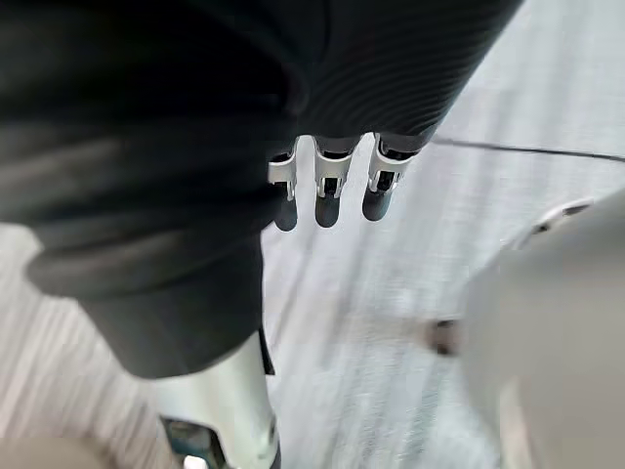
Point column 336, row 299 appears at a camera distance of 56.1 centimetres.
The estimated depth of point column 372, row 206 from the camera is 18.3 centimetres.
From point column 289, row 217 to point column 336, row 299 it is 41.6 centimetres.
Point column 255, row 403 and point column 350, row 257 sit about 50.8 centimetres from each other.
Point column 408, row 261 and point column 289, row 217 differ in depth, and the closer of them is point column 289, row 217.
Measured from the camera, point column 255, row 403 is 7.1 centimetres away.
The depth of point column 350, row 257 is 57.0 centimetres.
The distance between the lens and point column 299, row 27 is 4.8 centimetres.
